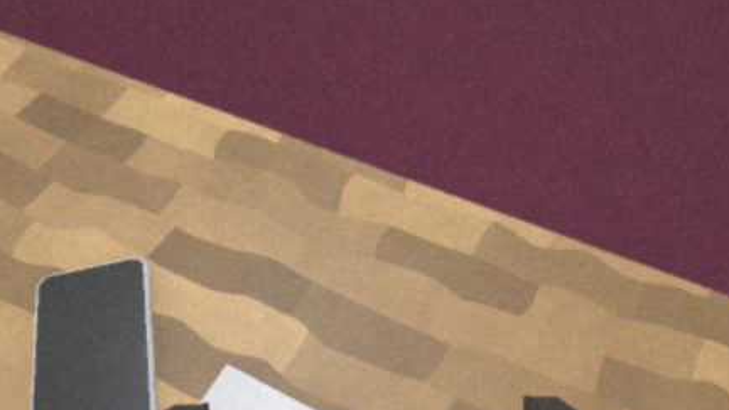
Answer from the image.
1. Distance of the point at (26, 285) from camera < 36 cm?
no
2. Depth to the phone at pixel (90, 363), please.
approximately 42.0 cm
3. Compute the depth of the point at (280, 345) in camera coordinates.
approximately 42.9 cm
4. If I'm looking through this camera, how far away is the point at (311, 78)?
approximately 154.3 cm
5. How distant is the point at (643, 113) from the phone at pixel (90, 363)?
approximately 129.1 cm
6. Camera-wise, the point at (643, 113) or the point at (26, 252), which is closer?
the point at (26, 252)
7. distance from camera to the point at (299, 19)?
approximately 165.8 cm
